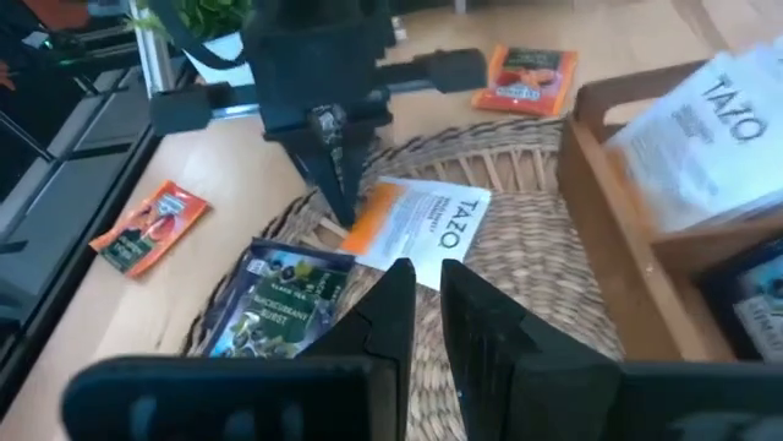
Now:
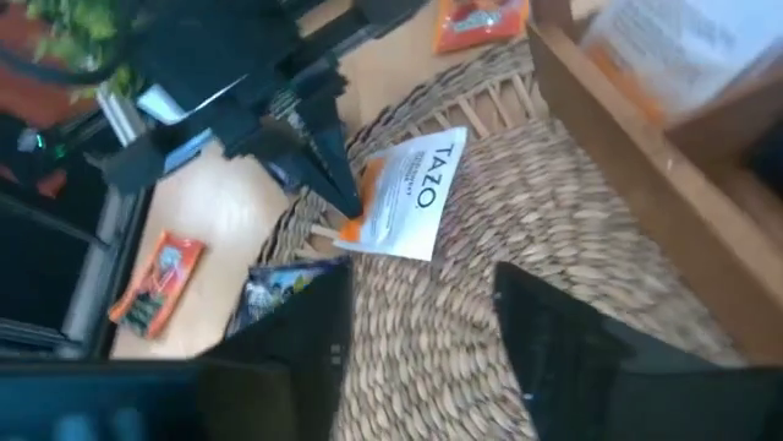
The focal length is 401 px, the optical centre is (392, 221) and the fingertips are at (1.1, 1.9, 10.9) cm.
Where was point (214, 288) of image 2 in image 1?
[211, 247]
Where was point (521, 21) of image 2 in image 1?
[556, 107]
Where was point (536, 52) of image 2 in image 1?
[566, 142]
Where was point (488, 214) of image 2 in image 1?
[485, 259]
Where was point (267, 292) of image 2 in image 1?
[266, 265]
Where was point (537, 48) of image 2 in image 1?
[568, 140]
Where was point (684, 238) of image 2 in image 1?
[642, 327]
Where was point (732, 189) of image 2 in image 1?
[688, 302]
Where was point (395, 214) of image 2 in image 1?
[414, 244]
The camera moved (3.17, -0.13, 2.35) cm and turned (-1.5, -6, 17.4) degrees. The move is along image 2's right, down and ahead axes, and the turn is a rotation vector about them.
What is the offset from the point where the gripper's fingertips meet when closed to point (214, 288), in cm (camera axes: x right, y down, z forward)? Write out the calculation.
Match in image 1: (211, 247)
Lens distortion: small
Corrected for the turn = (211, 247) rotated by (1.5, 6, -17.4) degrees = (273, 280)
Shift in x = 273 − 214 = 59 px
Pixels from centre = 273 − 392 = -119 px
Depth = (focal length × move right − pixels from centre × move ahead) / shift = (401 × 3.17 − (-119) × 2.35) / 59 = (1271.17 − (-279.65)) / 59 = 1550.82 / 59 = 26.3 cm
Right of the camera = (x − centre x) × depth / focal length = (214 − 392) × 26.3 / 401 = -11.7 cm
Down from the camera = (y − centre y) × depth / focal length = (288 − 221) × 26.3 / 401 = 4.4 cm
From the fingertips = (right, down, depth) − fingertips = (-11.7, 4.4, 26.3) − (1.1, 1.9, 10.9) = (-12.8, 2.5, 15.4) cm
Is that point where the fingertips would close? no
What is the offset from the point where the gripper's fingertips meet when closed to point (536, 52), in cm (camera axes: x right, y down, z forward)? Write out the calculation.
Match in image 1: (566, 142)
Lens distortion: small
Corrected for the turn = (566, 142) rotated by (1.5, 6, -17.4) degrees = (583, 69)
Shift in x = 583 − 536 = 47 px
Pixels from centre = 583 − 392 = 191 px
Depth = (focal length × move right − pixels from centre × move ahead) / shift = (401 × 3.17 − 191 × 2.35) / 47 = (1271.17 − 448.85) / 47 = 822.32 / 47 = 17.5 cm
Right of the camera = (x − centre x) × depth / focal length = (536 − 392) × 17.5 / 401 = 6.3 cm
Down from the camera = (y − centre y) × depth / focal length = (52 − 221) × 17.5 / 401 = -7.4 cm
From the fingertips = (right, down, depth) − fingertips = (6.3, -7.4, 17.5) − (1.1, 1.9, 10.9) = (5.2, -9.3, 6.6) cm
Is that point where the fingertips would close? no
